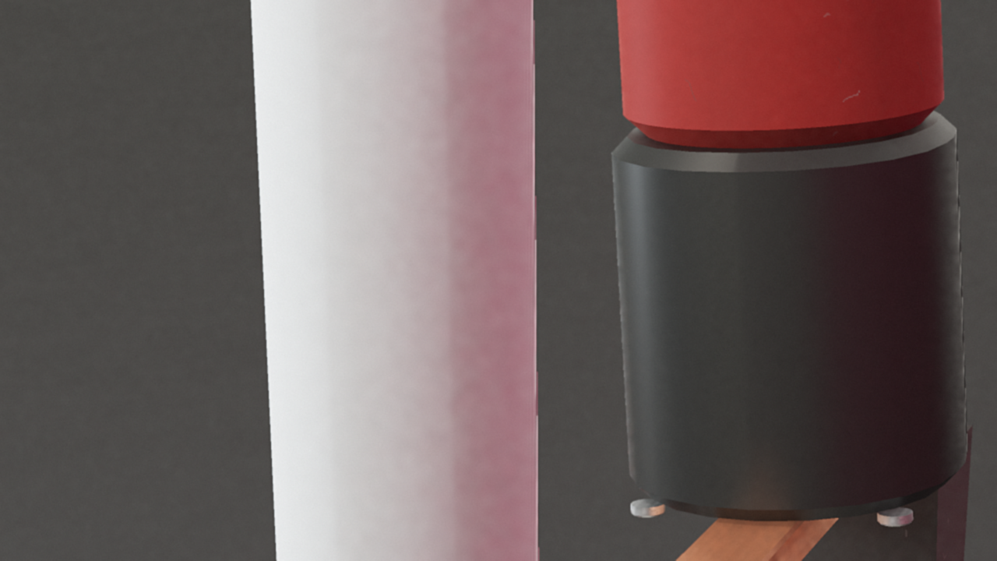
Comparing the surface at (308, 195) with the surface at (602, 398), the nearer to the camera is the surface at (308, 195).
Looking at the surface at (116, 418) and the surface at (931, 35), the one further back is the surface at (116, 418).
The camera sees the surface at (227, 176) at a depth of 7.8 feet.
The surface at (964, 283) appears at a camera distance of 6.3 feet.
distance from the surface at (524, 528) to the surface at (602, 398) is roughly 3.2 feet
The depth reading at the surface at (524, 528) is 2.5 feet.
